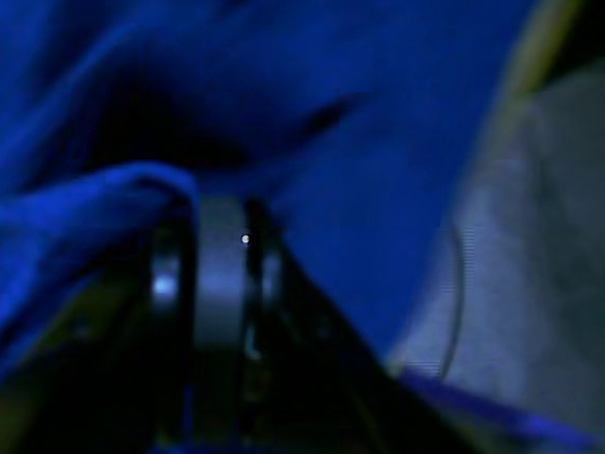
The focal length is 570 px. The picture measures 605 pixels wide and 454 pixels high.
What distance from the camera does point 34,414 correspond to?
0.060 m

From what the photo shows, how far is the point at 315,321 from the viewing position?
8.3 centimetres

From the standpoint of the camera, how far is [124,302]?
0.271 feet

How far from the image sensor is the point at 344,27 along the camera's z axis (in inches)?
6.70
